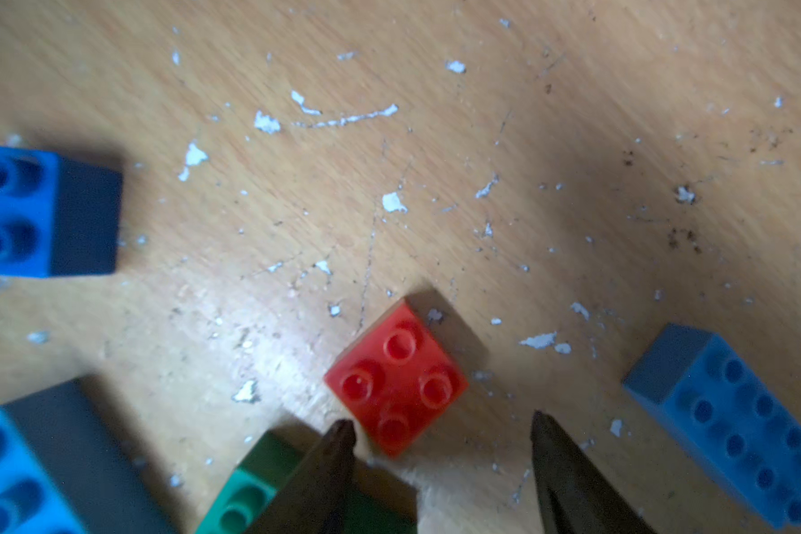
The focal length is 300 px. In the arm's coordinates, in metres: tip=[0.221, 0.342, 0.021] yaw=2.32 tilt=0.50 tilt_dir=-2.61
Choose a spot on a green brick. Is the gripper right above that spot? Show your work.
Green brick: at (247, 490)
Where the gripper would land: (432, 412)
Error right in the picture ≈ -0.055 m
Error up in the picture ≈ -0.011 m
Picture right, in the arm's axes = (cos(yaw), sin(yaw)) = (cos(2.32), sin(2.32)) = (-0.681, 0.732)
Picture up, in the arm's axes = (-sin(yaw), cos(yaw)) = (-0.732, -0.681)
Move = error right * picture right + error up * picture up = -0.055 * (-0.681, 0.732) + (-0.011) * (-0.732, -0.681) = (0.046, -0.033) m
Goal = tip + move = (0.221, 0.342) + (0.046, -0.033) = (0.267, 0.309) m
Length of the move = sqrt(0.046^2 + (-0.033)^2) = 0.057 m
Lined up (within 0.02 m)? 0.057 >= 0.02, so no
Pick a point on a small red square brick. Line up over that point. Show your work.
Small red square brick: at (395, 377)
Where the gripper would land: (432, 412)
Error right in the picture ≈ -0.013 m
Error up in the picture ≈ 0.018 m
Picture right, in the arm's axes = (cos(yaw), sin(yaw)) = (cos(2.32), sin(2.32)) = (-0.681, 0.732)
Picture up, in the arm's axes = (-sin(yaw), cos(yaw)) = (-0.732, -0.681)
Move = error right * picture right + error up * picture up = -0.013 * (-0.681, 0.732) + 0.018 * (-0.732, -0.681) = (-0.004, -0.022) m
Goal = tip + move = (0.221, 0.342) + (-0.004, -0.022) = (0.217, 0.320) m
Length of the move = sqrt((-0.004)^2 + (-0.022)^2) = 0.022 m
Lined up already (within 0.02 m)? 0.022 >= 0.02, so no
